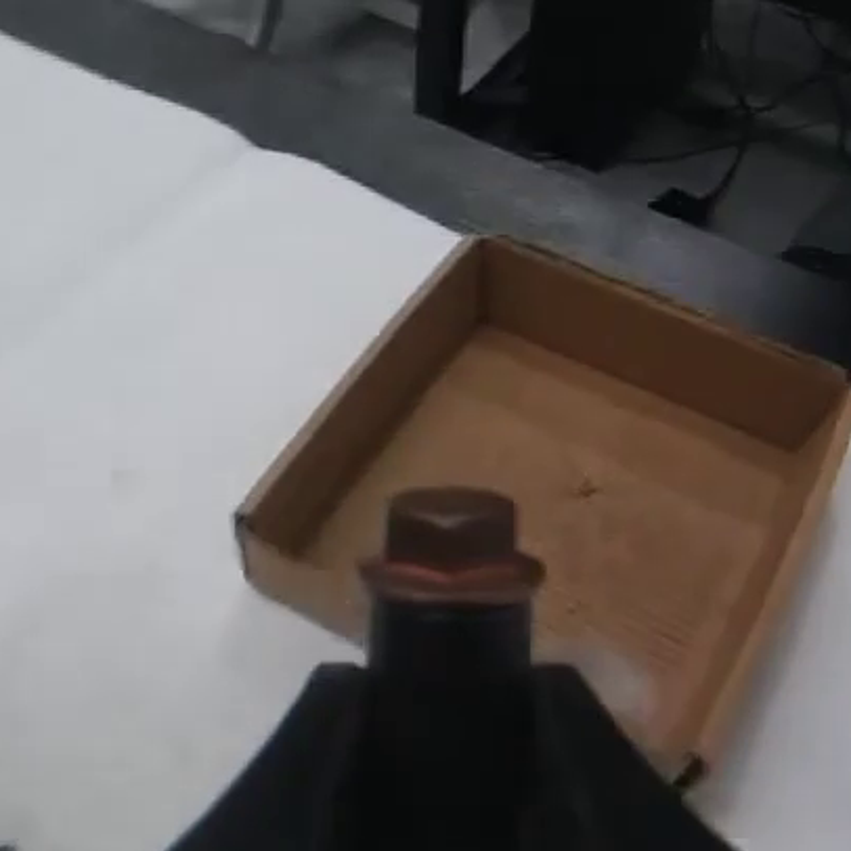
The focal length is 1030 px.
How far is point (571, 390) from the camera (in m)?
0.411
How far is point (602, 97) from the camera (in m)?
1.607
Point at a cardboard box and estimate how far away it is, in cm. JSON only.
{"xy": [594, 472], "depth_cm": 38.7}
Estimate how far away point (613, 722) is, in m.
0.102
